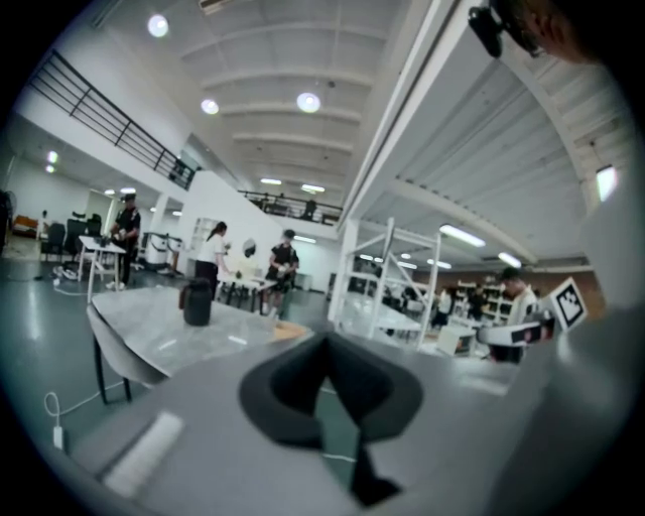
<question>Where along the depth axis is the spot at pixel 324,164, counting from the camera?</question>
<answer>Approximately 6.57m</answer>
<question>nearer the camera? the spot at pixel 379,298 or the jug at pixel 197,301</question>
<answer>The jug at pixel 197,301</answer>
<question>Distance of the container at pixel 290,332 from camera < 0.36m? Return a boolean.</question>
<answer>False</answer>
<question>Check which of the spot at pixel 241,306 and the spot at pixel 314,271 is farther from the camera.</question>
<answer>The spot at pixel 314,271</answer>
<question>distance camera the spot at pixel 316,159</question>
<answer>Approximately 6.30m</answer>
<question>Tell me the distance between the camera and the spot at pixel 334,318.</question>
<answer>Approximately 3.19m</answer>
<question>From the camera, how far is the spot at pixel 301,156?</question>
<answer>Approximately 6.22m</answer>
